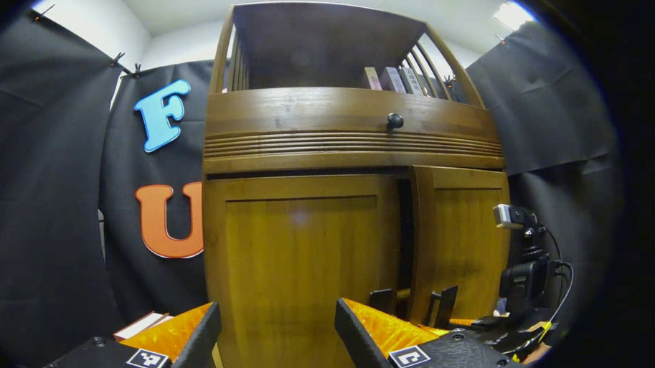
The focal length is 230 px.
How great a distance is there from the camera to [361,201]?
0.308 m

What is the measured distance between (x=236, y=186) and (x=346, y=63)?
69.7 centimetres

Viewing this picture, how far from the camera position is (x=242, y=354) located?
0.244 meters

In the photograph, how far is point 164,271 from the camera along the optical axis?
0.566 meters

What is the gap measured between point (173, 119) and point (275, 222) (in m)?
0.731

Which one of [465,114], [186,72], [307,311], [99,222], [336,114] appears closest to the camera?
[307,311]

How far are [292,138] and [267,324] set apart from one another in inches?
11.91

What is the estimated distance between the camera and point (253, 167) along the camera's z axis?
0.284m

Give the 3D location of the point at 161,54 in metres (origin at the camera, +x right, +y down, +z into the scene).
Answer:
(-0.929, -0.946, 0.910)

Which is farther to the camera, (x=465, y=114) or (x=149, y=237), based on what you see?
(x=149, y=237)

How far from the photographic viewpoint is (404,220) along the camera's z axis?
0.318 meters

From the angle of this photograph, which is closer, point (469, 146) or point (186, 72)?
point (469, 146)

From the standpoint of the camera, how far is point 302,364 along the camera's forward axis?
0.860 feet

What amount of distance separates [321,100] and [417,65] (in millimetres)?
611

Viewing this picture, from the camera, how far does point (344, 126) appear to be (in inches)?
12.68

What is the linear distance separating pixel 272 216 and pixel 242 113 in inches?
6.75

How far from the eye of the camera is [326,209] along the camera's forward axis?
0.975 feet

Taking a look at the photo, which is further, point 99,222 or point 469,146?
point 99,222

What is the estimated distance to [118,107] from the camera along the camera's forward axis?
584 millimetres

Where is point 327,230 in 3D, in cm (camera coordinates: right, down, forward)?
(0.1, 6.9, 29.5)

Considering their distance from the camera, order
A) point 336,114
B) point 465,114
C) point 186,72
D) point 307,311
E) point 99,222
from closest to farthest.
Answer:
point 307,311 → point 336,114 → point 465,114 → point 99,222 → point 186,72

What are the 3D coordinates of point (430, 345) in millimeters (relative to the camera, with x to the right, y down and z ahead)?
(50, 75, 68)

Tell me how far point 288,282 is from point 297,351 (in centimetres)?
14.4
